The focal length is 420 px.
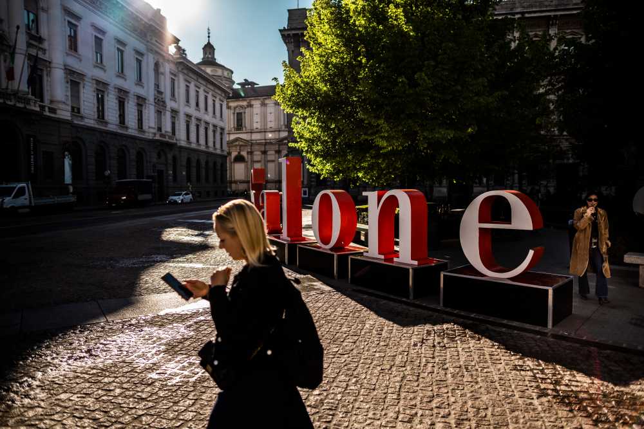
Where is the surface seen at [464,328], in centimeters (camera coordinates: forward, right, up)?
(568, 192, -155)

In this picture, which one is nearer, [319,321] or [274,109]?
[319,321]

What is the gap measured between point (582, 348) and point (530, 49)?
42.7ft

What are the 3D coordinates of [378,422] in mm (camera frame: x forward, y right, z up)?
(3441, 466, -1700)

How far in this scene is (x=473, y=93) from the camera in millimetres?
12562

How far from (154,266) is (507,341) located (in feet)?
25.4

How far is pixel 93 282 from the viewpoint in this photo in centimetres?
827

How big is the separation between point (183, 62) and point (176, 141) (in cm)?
920

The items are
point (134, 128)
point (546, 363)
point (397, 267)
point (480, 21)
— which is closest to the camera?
point (546, 363)

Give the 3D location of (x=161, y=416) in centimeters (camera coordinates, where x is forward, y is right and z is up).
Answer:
(351, -133, -169)

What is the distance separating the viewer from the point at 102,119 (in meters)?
36.0

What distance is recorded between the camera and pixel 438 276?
7.50 m

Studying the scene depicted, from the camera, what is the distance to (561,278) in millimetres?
6145

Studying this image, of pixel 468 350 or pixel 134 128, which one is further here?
pixel 134 128

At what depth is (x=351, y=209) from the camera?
342 inches

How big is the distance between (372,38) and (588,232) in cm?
905

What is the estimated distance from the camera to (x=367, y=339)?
5250 mm

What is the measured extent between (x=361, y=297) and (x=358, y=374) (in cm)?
303

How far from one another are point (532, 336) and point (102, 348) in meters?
5.28

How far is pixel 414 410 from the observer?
3.62 metres

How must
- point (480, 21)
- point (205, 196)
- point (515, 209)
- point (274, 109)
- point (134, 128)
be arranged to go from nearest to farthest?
point (515, 209)
point (480, 21)
point (134, 128)
point (205, 196)
point (274, 109)

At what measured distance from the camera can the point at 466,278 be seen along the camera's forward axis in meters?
6.43

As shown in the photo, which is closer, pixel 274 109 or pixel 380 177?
pixel 380 177
